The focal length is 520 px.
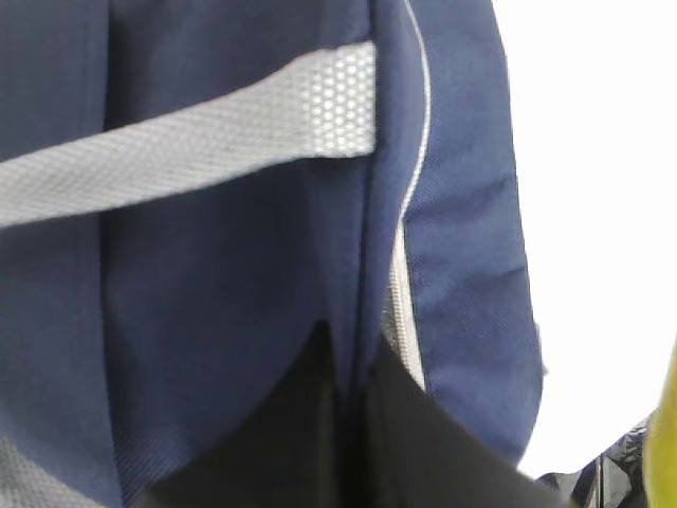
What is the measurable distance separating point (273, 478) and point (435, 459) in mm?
21

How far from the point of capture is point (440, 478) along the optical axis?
61 mm

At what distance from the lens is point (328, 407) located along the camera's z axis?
8.3 cm

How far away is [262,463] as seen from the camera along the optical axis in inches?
2.53

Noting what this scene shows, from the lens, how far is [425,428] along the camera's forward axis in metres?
0.075

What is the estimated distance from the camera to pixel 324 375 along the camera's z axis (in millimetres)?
91

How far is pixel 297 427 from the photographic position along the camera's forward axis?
0.074m

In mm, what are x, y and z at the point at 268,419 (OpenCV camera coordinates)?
(-10, 27, 76)

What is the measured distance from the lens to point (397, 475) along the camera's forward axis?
62mm

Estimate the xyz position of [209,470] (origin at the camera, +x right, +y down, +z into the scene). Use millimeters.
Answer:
(-15, 28, 62)

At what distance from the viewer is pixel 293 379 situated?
0.089m

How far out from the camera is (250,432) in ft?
0.239

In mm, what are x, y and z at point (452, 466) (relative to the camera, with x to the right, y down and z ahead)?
(14, 28, 65)
